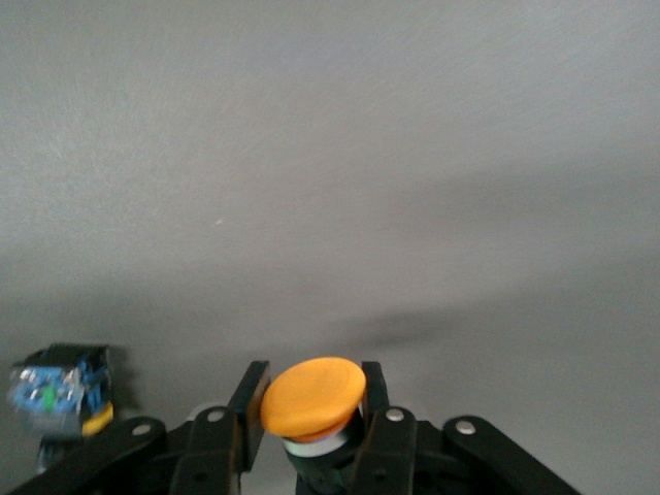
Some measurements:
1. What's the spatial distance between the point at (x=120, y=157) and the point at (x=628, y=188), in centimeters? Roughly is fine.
26 cm
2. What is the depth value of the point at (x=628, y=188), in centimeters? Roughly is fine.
20 cm
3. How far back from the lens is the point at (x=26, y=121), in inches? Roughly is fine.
8 in
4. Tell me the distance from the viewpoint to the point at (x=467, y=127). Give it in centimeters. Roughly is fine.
20 cm
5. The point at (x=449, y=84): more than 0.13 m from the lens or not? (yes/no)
yes
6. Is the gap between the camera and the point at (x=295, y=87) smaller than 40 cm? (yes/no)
yes
